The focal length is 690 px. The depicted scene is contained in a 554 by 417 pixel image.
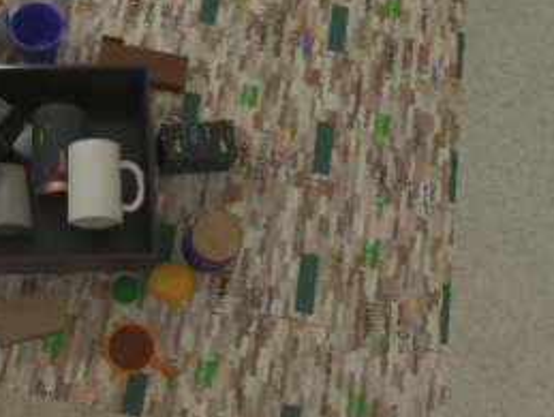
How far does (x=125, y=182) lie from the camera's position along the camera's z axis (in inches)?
43.32

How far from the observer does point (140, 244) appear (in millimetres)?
1082

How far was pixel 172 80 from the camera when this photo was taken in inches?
44.68

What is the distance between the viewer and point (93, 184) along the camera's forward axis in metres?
0.945

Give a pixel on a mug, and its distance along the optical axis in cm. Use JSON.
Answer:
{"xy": [133, 349], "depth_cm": 104.0}

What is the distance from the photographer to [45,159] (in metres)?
0.995

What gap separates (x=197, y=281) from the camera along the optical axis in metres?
1.097

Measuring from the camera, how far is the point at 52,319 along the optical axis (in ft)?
3.159

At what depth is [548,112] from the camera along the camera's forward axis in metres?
2.222
